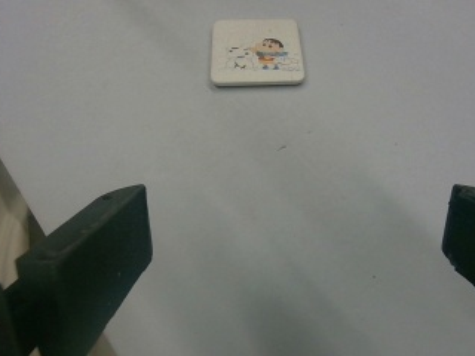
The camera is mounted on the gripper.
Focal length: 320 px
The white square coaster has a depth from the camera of 205 mm.
